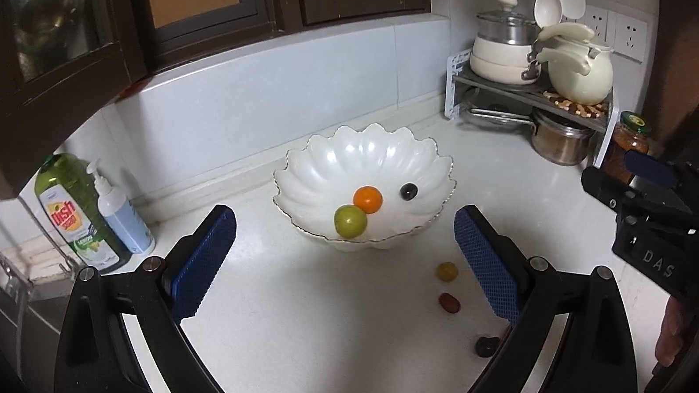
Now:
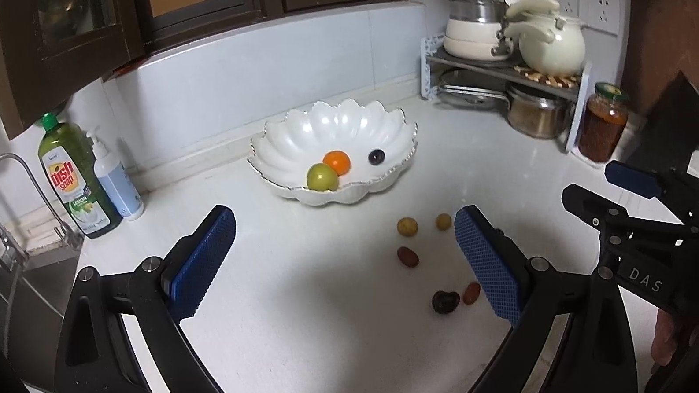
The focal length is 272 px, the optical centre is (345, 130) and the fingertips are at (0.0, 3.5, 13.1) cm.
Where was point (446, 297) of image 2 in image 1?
[489, 343]
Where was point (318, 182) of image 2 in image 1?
[347, 226]
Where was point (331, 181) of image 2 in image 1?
[360, 223]
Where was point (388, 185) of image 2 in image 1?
[426, 227]
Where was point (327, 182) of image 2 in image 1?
[356, 226]
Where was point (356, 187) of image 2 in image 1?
[398, 238]
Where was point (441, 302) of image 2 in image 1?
[485, 348]
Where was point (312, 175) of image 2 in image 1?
[340, 218]
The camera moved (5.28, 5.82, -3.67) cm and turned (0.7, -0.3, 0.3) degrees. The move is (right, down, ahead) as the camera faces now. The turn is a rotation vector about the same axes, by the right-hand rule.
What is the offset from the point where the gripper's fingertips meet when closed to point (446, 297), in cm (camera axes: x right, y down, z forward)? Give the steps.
In image 1: (489, 343)
Lens distortion: too large to triangulate
Depth ≈ 22.2 cm
Right of the camera ≈ 10.3 cm
Down from the camera ≈ 16.9 cm
Offset = (right, down, depth) − fingertips = (10.3, 16.9, 22.2) − (0.0, 3.5, 13.1) = (10.3, 13.4, 9.1) cm
Would closing now pinch that exact spot? no
